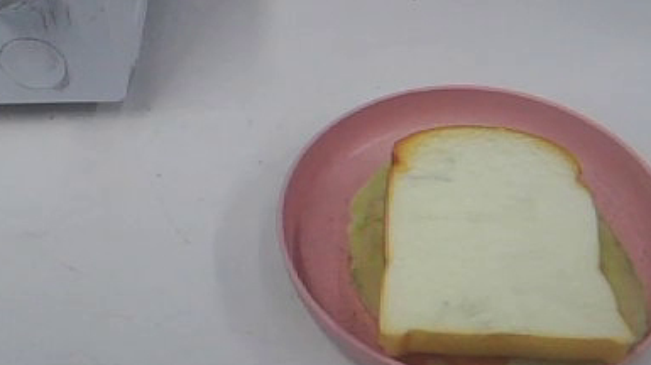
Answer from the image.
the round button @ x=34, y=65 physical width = 3.6 cm
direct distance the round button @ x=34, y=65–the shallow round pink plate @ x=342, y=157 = 18.1 cm
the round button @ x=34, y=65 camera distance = 48.0 cm
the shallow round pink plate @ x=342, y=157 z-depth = 48.5 cm
